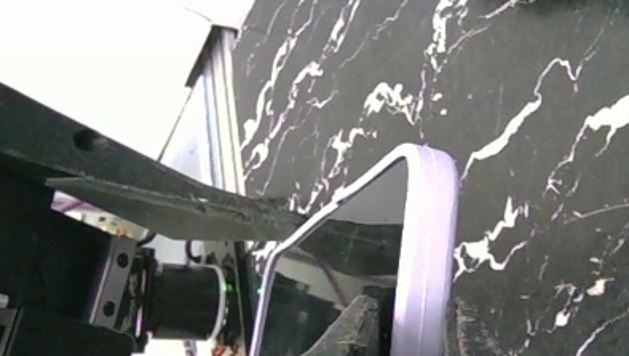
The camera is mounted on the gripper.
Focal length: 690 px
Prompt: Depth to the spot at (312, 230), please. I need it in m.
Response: 0.225 m.

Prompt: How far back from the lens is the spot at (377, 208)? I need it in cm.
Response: 17.5 cm.

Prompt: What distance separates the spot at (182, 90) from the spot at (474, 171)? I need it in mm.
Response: 547 mm.

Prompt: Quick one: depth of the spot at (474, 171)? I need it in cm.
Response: 33.3 cm.

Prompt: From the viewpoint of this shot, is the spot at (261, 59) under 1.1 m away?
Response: Yes.

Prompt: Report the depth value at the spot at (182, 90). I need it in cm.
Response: 82.4 cm.

